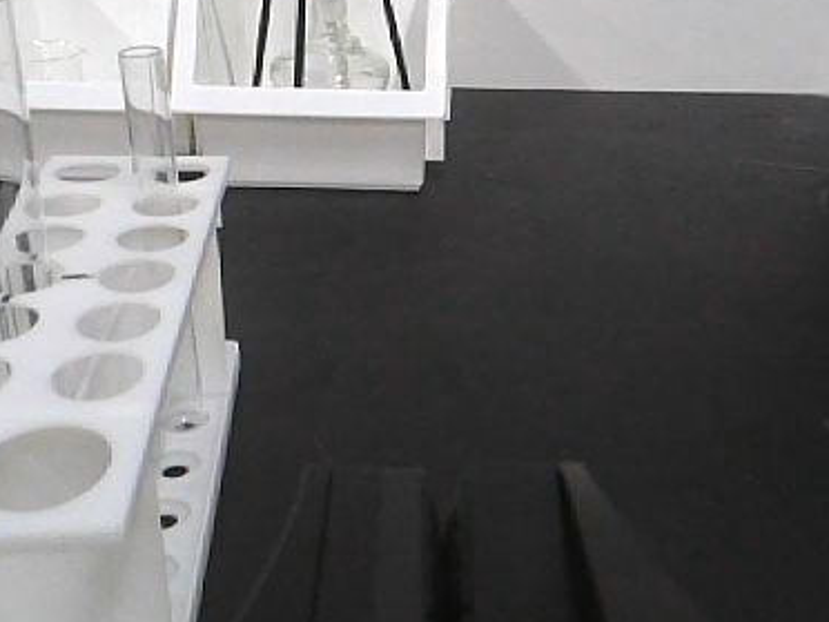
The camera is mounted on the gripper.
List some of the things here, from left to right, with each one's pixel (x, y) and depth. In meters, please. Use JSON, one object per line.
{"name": "clear glass beaker", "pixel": [50, 59], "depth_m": 0.672}
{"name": "glass test tube", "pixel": [145, 99], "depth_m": 0.378}

